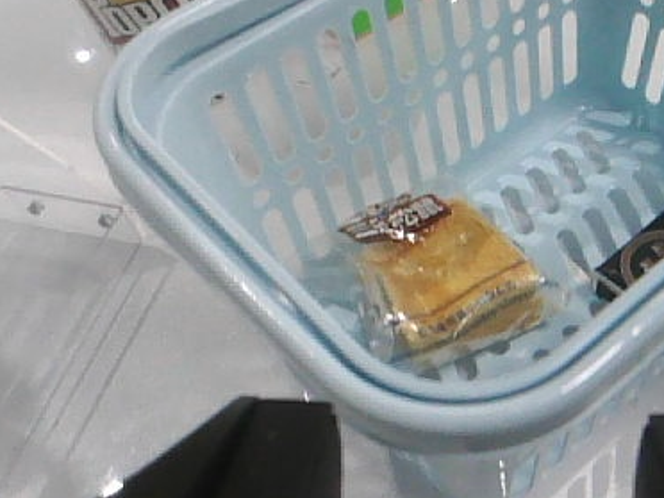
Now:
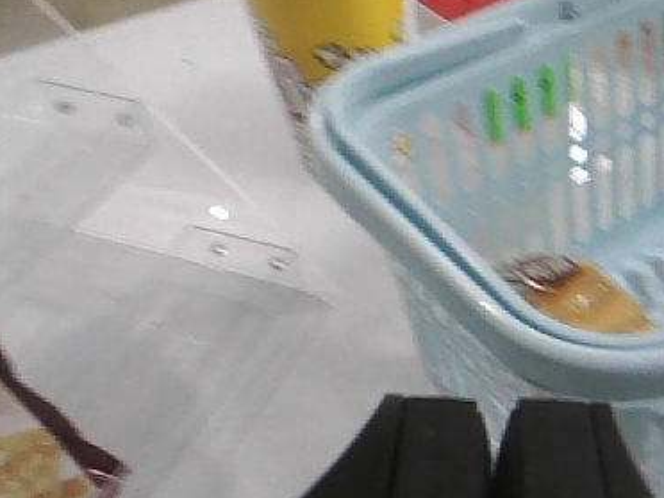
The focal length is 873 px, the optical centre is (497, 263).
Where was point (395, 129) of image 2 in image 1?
[208, 93]
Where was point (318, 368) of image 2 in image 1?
[172, 337]
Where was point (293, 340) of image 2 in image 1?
[139, 305]
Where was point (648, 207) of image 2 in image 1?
[525, 114]
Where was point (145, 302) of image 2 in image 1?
out of view
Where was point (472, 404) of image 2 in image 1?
on the gripper
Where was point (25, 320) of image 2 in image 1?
out of view
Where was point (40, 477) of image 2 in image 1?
out of view
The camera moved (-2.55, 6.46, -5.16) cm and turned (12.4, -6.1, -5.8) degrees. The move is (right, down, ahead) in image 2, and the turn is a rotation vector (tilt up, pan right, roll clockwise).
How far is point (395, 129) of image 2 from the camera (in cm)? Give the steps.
In image 1: (208, 93)
Lens distortion: small
Corrected for the turn = (208, 93) rotated by (-12.4, 6.1, 5.8) degrees = (321, 264)
Shift in y = 264 - 129 = 135 px
Pixels from centre = 264 - 263 = 1 px
Depth = (focal length · move down - pixels from centre · move ahead) / shift = (873 · 6.46 - 1 · (-5.16)) / 135 = (5639.58 - (-5.16)) / 135 = 5644.74 / 135 = 41.8 cm
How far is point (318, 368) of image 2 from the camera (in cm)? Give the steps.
In image 1: (172, 337)
Lens distortion: small
Corrected for the turn = (172, 337) rotated by (-12.4, 6.1, 5.8) degrees = (249, 498)
Shift in y = 498 - 368 = 130 px
Pixels from centre = 498 - 263 = 235 px
Depth = (focal length · move down - pixels from centre · move ahead) / shift = (873 · 6.46 - 235 · (-5.16)) / 130 = (5639.58 - (-1212.6)) / 130 = 6852.18 / 130 = 52.7 cm
